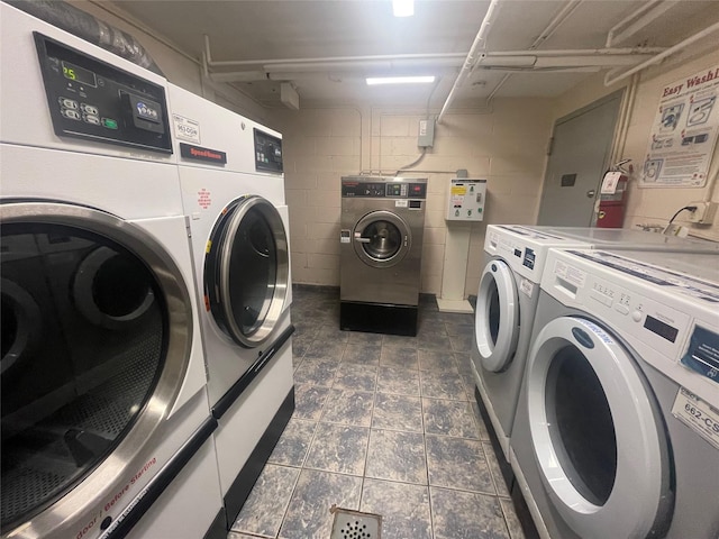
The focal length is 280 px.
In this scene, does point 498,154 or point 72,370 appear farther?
point 498,154

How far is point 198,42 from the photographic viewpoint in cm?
192

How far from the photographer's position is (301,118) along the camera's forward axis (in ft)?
10.1

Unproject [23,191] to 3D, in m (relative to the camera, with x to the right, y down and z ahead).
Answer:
(-0.53, -0.12, 0.44)

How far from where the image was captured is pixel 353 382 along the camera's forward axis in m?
1.96

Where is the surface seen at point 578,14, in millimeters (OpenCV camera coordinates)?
(1197, -1400, 1543)

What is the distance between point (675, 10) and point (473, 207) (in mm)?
1650

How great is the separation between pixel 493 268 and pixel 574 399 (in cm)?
61

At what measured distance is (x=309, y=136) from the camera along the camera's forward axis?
3.11 metres

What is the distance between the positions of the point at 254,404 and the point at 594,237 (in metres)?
1.66

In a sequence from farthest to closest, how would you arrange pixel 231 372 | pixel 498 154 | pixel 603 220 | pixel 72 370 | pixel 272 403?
1. pixel 498 154
2. pixel 603 220
3. pixel 272 403
4. pixel 231 372
5. pixel 72 370

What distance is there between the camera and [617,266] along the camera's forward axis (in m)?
0.75

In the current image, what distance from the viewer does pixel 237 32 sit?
70.9 inches

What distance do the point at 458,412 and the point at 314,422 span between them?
0.86 m

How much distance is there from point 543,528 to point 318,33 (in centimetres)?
264

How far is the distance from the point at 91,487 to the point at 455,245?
10.4ft

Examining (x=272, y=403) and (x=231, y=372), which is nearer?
(x=231, y=372)

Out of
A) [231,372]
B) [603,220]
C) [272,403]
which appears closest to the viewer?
[231,372]

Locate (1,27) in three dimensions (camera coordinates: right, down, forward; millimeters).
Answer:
(-510, -345, 401)

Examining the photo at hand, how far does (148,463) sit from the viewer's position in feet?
2.26

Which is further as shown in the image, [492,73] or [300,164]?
[300,164]

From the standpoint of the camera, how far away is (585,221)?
2.28 meters

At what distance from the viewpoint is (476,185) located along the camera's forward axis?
281 cm
